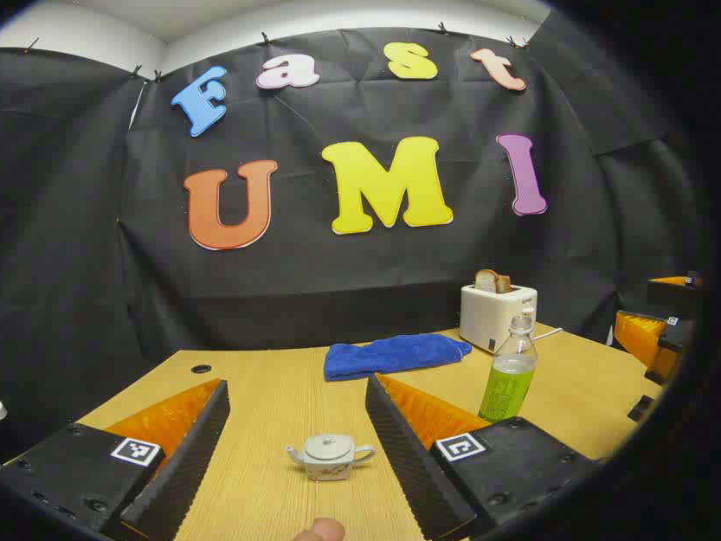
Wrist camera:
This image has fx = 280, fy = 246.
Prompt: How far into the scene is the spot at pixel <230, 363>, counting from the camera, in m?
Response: 0.607 m

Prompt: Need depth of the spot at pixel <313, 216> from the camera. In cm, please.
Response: 72.8 cm

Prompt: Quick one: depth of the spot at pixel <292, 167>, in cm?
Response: 73.1 cm

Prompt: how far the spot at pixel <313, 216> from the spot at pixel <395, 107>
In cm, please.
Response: 47.9 cm

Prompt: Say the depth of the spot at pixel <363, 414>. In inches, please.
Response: 15.7 in

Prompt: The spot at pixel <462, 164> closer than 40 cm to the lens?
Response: no

